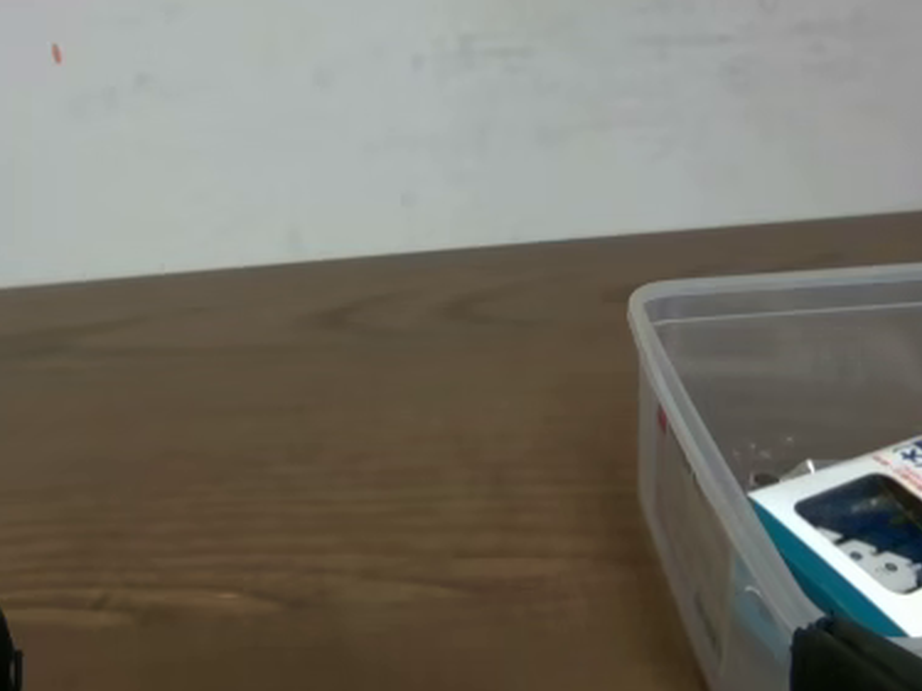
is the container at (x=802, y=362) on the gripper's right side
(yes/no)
yes

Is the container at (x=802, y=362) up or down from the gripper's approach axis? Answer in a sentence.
Go down.

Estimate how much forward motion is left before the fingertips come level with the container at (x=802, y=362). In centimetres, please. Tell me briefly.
Approximately 23.7cm.

